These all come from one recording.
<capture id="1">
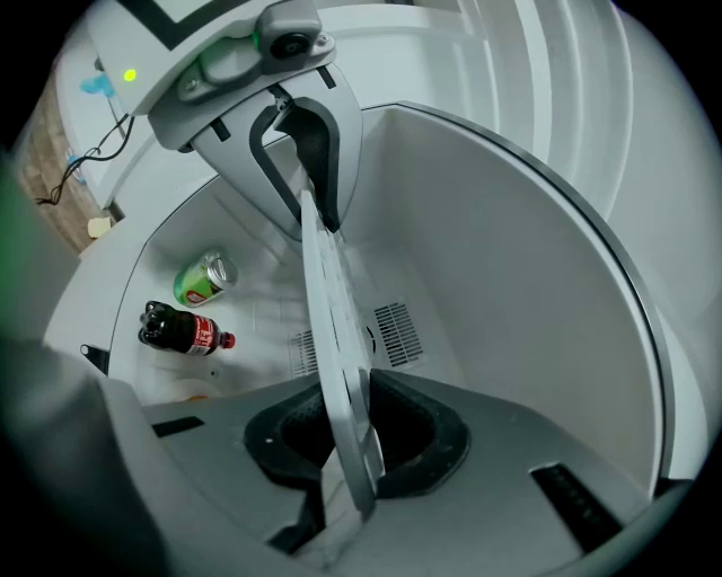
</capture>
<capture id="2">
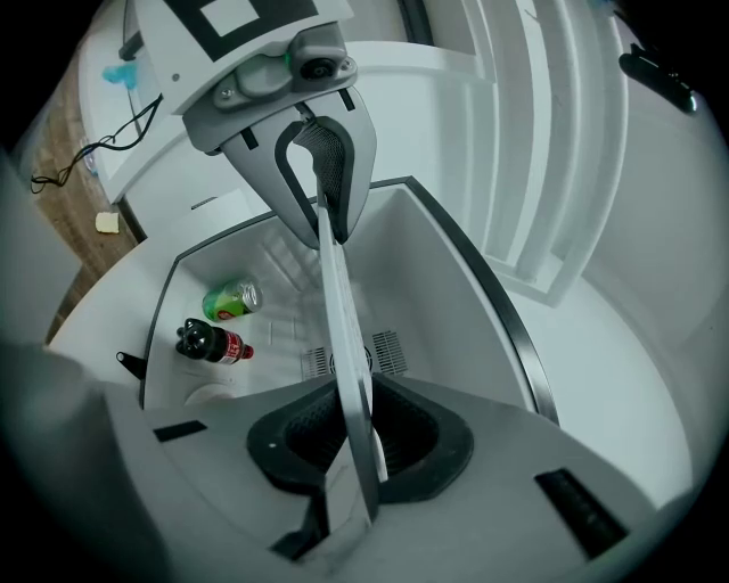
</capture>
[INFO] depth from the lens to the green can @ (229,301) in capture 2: 10.5 inches.
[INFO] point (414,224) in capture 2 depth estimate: 9.3 inches.
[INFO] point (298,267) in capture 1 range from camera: 13.3 inches.
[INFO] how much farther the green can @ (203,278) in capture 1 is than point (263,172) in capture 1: 4.7 inches.
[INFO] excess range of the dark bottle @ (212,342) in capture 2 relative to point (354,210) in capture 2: 4.0 inches.
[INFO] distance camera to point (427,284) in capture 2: 9.9 inches.
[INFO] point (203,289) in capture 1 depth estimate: 8.1 inches.
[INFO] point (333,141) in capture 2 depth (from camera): 3.9 inches.
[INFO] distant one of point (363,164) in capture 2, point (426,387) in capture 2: Point (363,164) in capture 2.
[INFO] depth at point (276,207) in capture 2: 3.9 inches.
